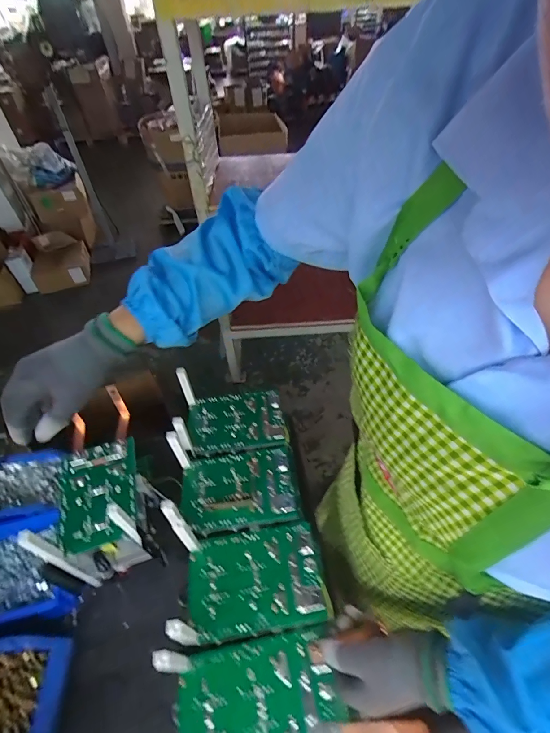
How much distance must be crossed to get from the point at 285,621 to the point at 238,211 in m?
0.468

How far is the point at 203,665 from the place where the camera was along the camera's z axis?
0.389 m

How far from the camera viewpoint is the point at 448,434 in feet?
0.734

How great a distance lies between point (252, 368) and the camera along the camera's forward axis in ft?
5.960

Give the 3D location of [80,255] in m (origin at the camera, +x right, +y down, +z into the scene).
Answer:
(-1.291, -0.742, 2.342)

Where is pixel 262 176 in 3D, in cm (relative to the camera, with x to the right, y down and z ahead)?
(-4.5, -68.7, 127.6)

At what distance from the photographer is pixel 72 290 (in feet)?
8.172

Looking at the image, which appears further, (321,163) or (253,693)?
(253,693)

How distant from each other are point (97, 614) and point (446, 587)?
1.625 feet

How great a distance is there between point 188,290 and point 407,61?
0.267 m

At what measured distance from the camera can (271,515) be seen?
49.5 centimetres

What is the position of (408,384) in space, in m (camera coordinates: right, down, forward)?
(0.088, 0.012, 0.234)

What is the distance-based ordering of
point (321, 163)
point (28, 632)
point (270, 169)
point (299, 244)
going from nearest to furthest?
1. point (321, 163)
2. point (299, 244)
3. point (28, 632)
4. point (270, 169)

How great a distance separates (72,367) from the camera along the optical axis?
0.377 m

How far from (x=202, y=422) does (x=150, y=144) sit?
229.3 centimetres

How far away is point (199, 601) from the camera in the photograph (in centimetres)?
43.1

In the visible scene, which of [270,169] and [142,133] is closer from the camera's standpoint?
[270,169]

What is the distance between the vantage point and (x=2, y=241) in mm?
2280

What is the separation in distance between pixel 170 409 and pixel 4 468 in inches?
38.46

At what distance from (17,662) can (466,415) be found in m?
0.633

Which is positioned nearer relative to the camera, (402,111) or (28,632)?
(402,111)

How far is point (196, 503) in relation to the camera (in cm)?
50.8

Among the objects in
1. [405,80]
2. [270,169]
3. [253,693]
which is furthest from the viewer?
[270,169]
